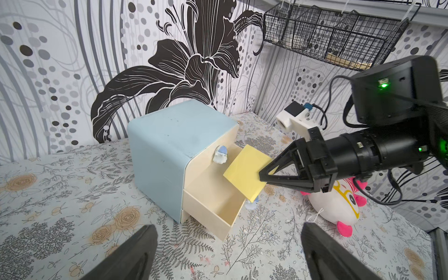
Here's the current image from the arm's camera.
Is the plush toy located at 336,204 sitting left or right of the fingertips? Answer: Easy: right.
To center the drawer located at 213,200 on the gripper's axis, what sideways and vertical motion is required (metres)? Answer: The in-plane displacement from the gripper axis to the drawer located at 213,200 amounts to 0.026 m to the left and 0.153 m down.
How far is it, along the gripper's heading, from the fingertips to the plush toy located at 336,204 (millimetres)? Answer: That'd be 201 mm.
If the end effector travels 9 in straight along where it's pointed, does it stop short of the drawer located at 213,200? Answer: nope
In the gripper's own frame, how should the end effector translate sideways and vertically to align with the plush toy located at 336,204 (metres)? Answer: It's 0.255 m to the right and 0.201 m down.
